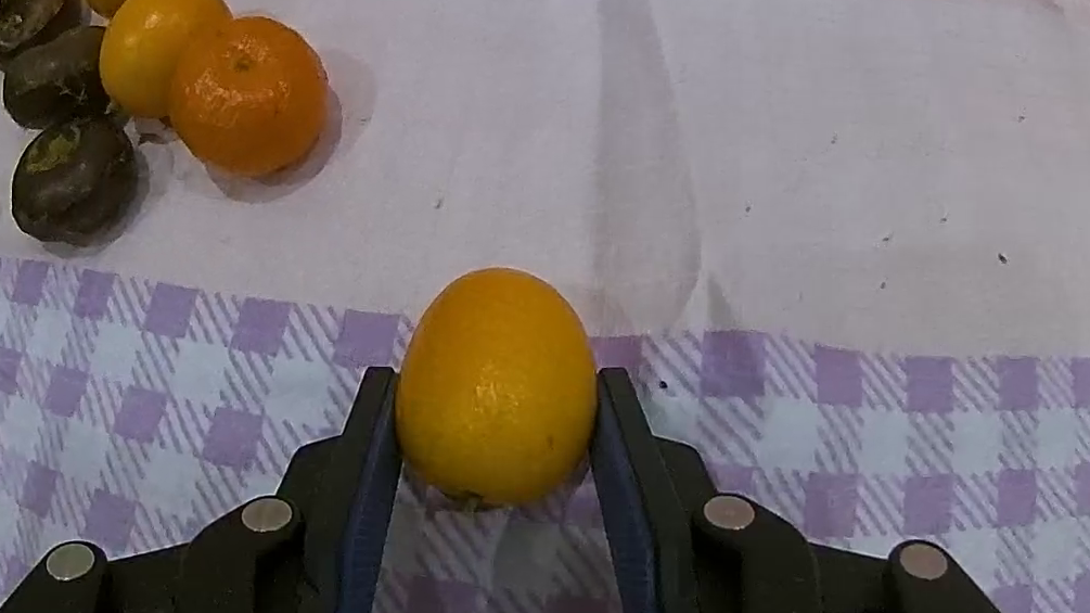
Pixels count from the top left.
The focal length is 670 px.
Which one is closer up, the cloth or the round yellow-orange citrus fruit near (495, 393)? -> Should be the round yellow-orange citrus fruit.
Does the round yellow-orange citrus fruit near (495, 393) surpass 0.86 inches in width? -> yes
